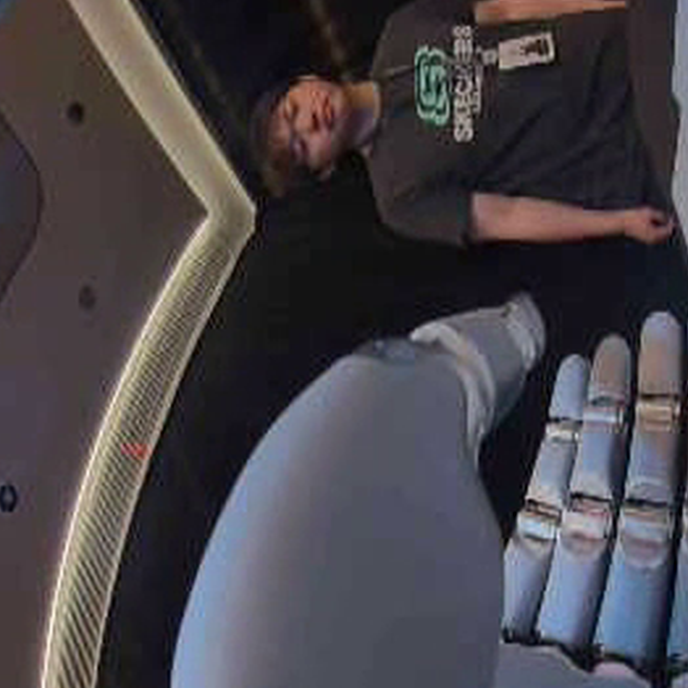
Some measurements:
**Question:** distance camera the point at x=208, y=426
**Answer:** 1.334 meters.

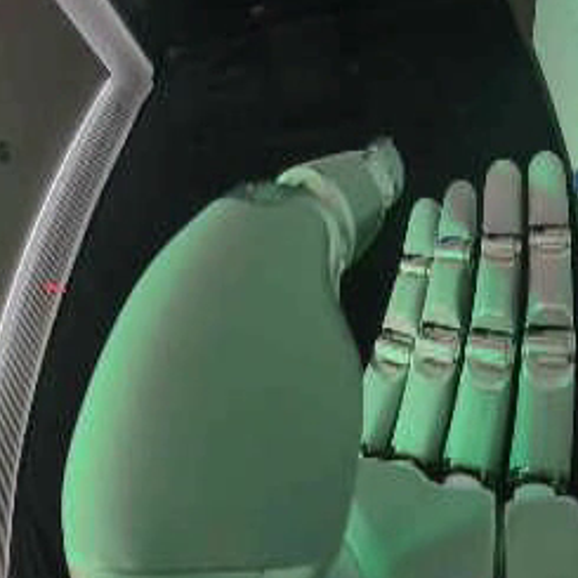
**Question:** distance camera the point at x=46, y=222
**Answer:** 1.316 meters.

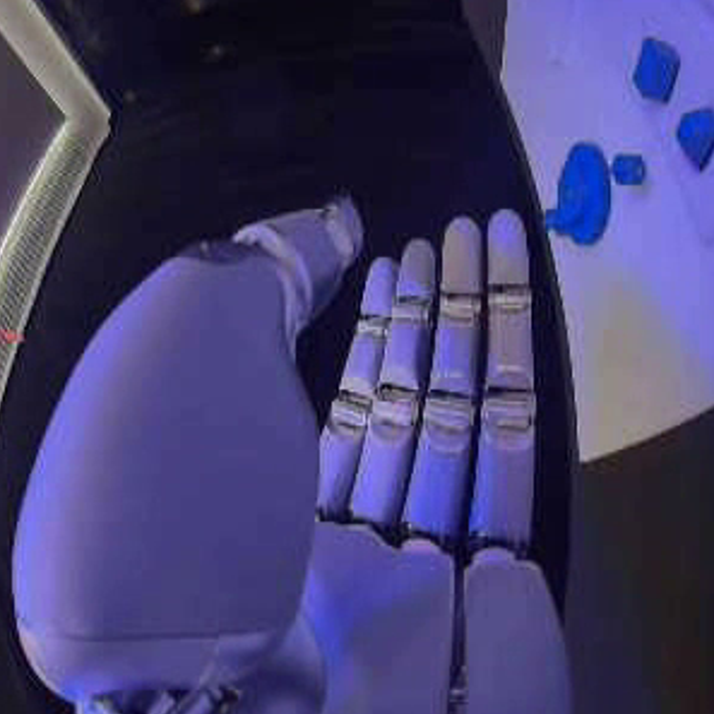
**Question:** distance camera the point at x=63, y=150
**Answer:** 1.029 meters.

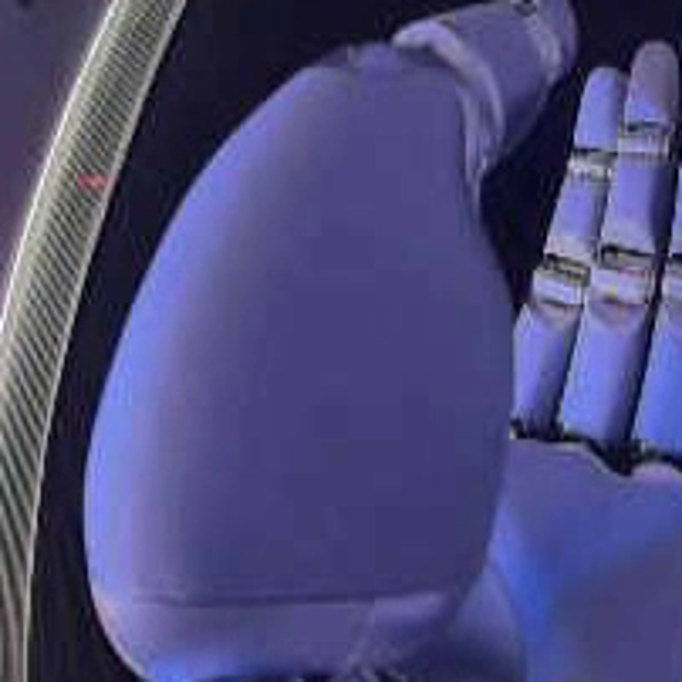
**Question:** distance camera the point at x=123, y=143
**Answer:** 1.527 meters.

